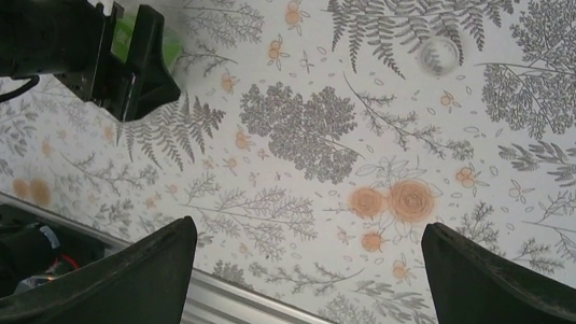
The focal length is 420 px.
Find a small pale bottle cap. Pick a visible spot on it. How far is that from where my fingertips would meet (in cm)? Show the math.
Where the fingertips would meet: at (308, 228), depth ~ 14.9 cm
Small pale bottle cap: at (437, 54), depth ~ 34.5 cm
Ahead = object depth - fingertip depth = 34.5 - 14.9 = 19.6 cm
Right of the fingertips ~ 10.3 cm
Down from the fingertips ~ -11.7 cm
Distance = sqrt(ahead**2 + right**2 + down**2) = sqrt(19.6**2 + 10.3**2 + (-11.7)**2) = 25.0 cm
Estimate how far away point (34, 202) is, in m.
0.584
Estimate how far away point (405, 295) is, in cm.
40.3
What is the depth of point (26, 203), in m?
0.591
